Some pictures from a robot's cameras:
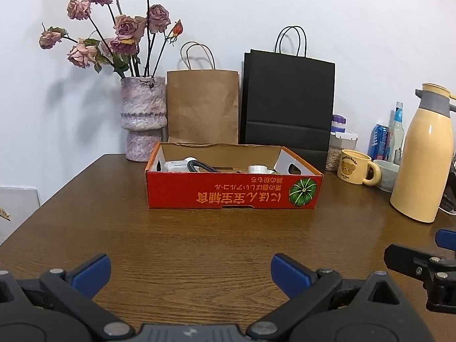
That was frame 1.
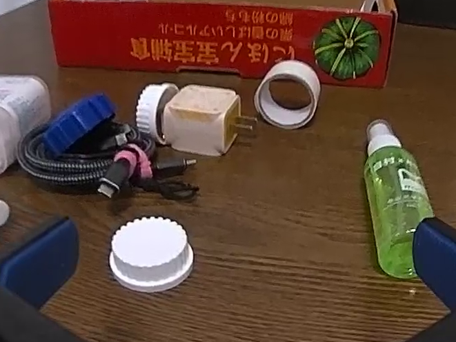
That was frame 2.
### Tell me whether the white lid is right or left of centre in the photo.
Left.

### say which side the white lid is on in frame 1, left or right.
Right.

